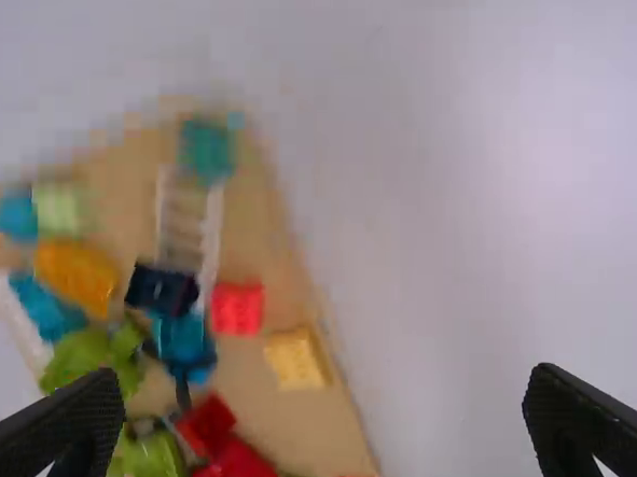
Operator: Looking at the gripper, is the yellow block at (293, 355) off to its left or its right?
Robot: left
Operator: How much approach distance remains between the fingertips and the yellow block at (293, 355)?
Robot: 161 millimetres
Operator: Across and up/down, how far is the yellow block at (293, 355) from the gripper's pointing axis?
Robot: 21 millimetres left and 135 millimetres down
